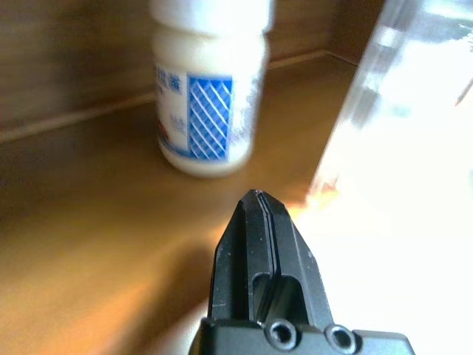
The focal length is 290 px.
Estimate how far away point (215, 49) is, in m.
0.13
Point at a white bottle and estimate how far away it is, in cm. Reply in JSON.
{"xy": [211, 48], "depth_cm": 12.6}
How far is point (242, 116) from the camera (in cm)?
15.4
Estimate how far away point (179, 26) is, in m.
0.12
